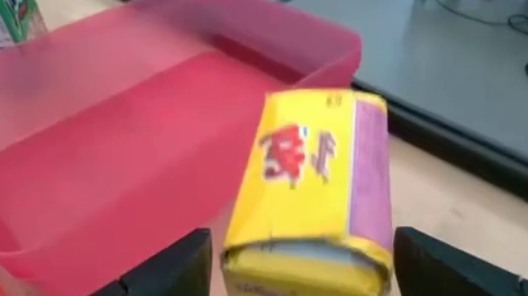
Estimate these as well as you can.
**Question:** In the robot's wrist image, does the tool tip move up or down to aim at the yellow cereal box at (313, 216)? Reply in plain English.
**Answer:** Going by the hand-eye camera, the hand must shift toward the yellow cereal box at (313, 216) up.

